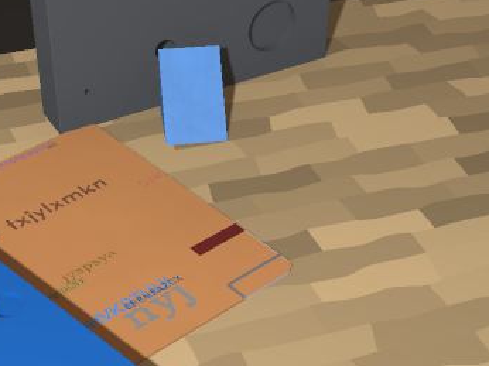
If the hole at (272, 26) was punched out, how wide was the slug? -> 4.0 centimetres
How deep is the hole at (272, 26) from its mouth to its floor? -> 0.8 centimetres
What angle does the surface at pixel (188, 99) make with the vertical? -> 42 degrees
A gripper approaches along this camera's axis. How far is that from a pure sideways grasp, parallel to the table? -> 36 degrees
